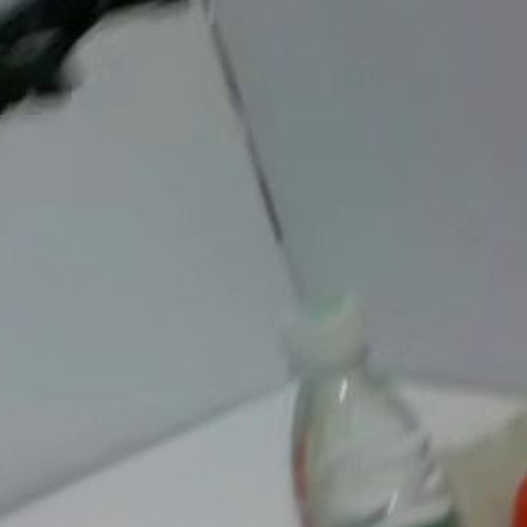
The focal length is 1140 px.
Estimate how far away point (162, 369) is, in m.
1.037
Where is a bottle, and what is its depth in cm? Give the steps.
Location: (377, 505)
Opposite edges: (295, 495), (431, 456)
Size in pixels = √((431 − 295)² + (495 − 456)²) = 141 px
Physical size ≈ 5.4 cm
Depth = focal length × physical size / size in pixels = 1140 × 5.4 / 141 = 43.7 cm
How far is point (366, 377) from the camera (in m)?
0.442
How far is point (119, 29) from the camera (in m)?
1.045
